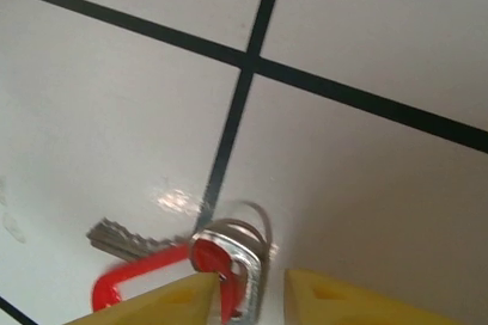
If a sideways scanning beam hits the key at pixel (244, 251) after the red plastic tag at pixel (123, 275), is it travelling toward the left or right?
Right.
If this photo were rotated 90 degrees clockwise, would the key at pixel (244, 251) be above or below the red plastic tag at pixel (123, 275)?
Below.
